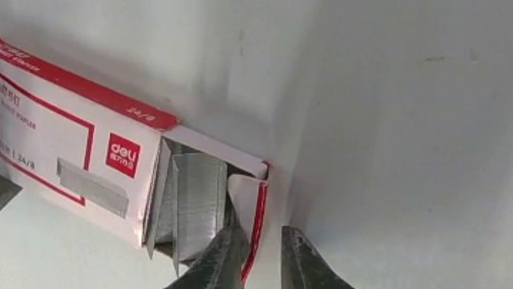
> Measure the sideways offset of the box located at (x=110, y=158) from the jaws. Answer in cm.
Left 4.0 cm
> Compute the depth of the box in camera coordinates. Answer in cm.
15.1 cm
